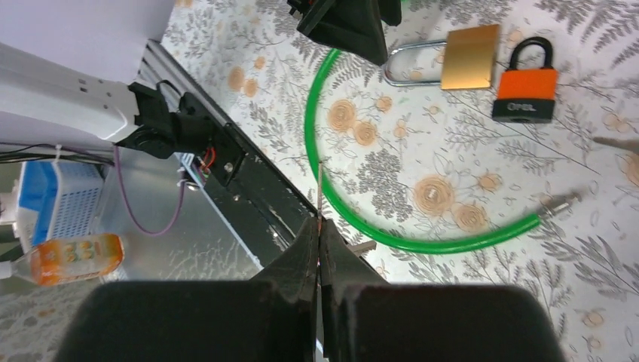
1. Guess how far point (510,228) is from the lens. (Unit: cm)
28.6 cm.
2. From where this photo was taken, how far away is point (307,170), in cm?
43.0 cm.
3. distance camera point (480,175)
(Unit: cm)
30.9 cm.
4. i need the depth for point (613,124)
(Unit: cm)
25.3 cm.
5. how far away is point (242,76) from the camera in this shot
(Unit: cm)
50.9 cm.
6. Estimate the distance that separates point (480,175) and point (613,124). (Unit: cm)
10.3 cm.
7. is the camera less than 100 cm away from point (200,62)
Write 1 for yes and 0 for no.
1
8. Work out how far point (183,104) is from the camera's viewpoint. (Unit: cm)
58.2 cm.
